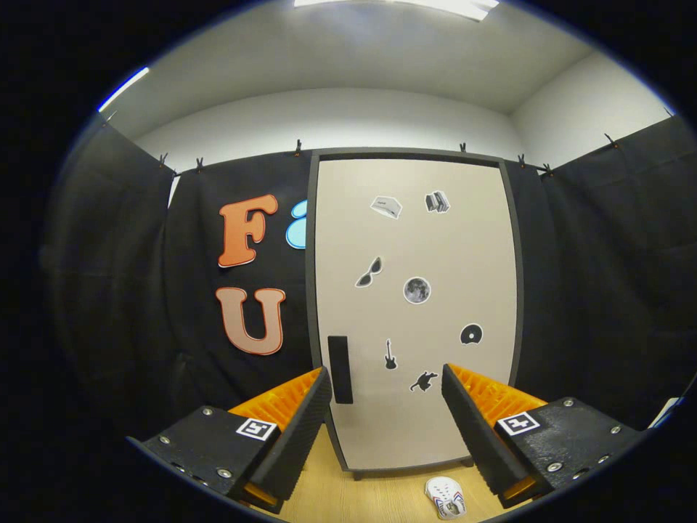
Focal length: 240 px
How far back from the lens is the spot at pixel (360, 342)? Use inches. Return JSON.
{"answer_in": 13.8}

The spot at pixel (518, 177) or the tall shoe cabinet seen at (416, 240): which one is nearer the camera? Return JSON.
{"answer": "tall shoe cabinet seen at (416, 240)"}

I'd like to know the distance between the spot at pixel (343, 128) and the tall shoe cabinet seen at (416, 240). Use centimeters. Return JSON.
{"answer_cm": 130.6}

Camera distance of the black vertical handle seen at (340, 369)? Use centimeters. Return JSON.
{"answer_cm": 33.9}

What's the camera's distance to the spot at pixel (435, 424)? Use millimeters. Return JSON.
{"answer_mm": 320}

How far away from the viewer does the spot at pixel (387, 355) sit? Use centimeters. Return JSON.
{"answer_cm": 34.4}

